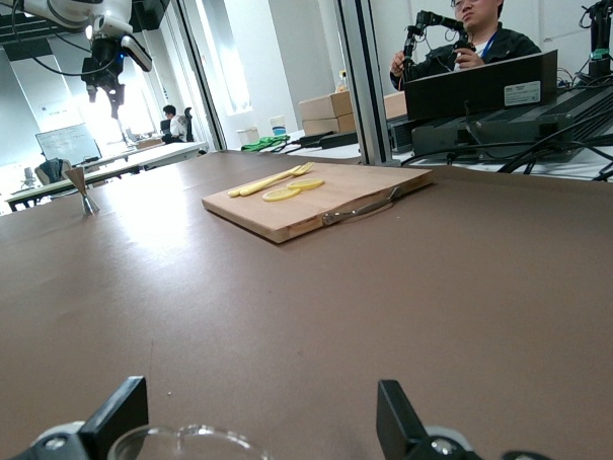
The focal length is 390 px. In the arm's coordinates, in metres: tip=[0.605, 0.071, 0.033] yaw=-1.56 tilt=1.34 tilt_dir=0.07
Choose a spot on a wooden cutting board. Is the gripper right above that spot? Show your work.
Wooden cutting board: at (351, 187)
Where the gripper would land: (289, 456)
Offset right in the picture ≈ 0.094 m
Offset up in the picture ≈ 0.393 m
Picture right, in the arm's axes = (cos(yaw), sin(yaw)) = (cos(-1.56), sin(-1.56)) = (0.011, -1.000)
Picture up, in the arm's axes = (-sin(yaw), cos(yaw)) = (1.000, 0.011)
Move = offset right × picture right + offset up × picture up = 0.094 × (0.011, -1.000) + 0.393 × (1.000, 0.011) = (0.394, -0.090) m
New position = tip + move = (0.605, 0.071) + (0.394, -0.090) = (0.999, -0.019) m
Length of the move = √(0.394² + (-0.090)²) = 0.404 m
Lined up (within 0.02 m)? 0.404 ≥ 0.02, so no
